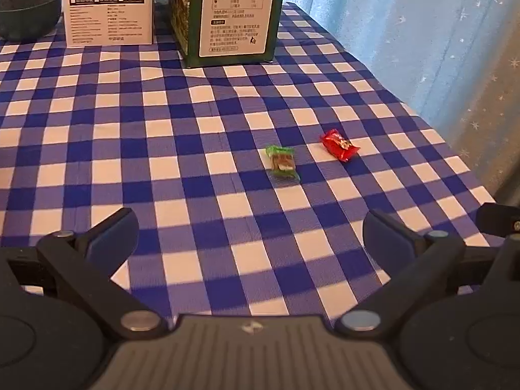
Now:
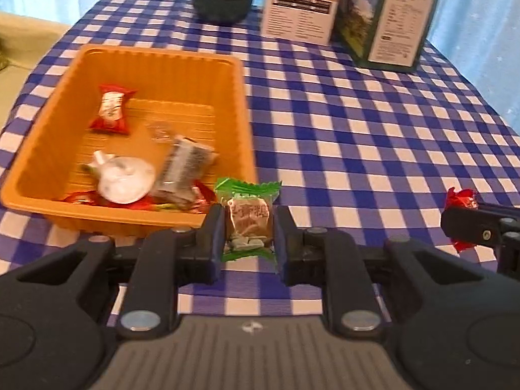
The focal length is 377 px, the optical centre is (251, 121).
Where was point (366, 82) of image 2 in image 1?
[191, 91]
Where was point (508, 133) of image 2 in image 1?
[415, 128]
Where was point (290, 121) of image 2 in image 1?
[61, 178]
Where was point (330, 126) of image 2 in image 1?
[117, 177]
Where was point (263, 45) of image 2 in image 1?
[63, 61]
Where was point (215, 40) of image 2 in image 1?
[7, 66]
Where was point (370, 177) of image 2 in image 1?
[167, 259]
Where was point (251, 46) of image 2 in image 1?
[47, 66]
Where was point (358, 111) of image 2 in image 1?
[168, 141]
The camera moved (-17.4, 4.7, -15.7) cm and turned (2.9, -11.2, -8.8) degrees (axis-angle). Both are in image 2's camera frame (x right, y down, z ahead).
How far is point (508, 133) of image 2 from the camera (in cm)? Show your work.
In image 1: (415, 128)
Lens distortion: too large to triangulate
Depth by eye ≈ 57.0 cm
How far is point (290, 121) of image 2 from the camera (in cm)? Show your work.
In image 1: (61, 178)
Lens distortion: too large to triangulate
Depth by eye ≈ 50.3 cm
